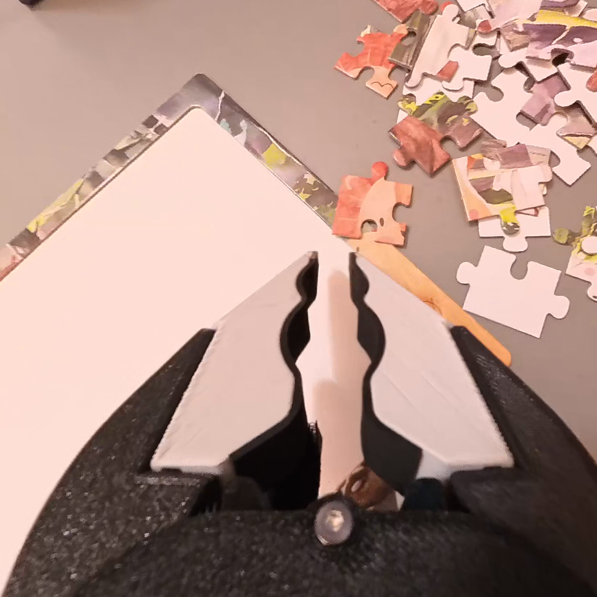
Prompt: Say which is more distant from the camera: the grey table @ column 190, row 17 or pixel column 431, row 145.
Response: The grey table @ column 190, row 17 is deeper.

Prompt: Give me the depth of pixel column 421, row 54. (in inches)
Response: Looks like 6.8 in.

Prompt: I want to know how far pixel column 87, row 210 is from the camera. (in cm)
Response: Roughly 20.0 cm from the viewpoint.

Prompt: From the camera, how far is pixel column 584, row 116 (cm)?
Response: Looks like 15.2 cm.

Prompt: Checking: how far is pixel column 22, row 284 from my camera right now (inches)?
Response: Looks like 7.9 in.

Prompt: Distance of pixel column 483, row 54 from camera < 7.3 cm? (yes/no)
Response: No.

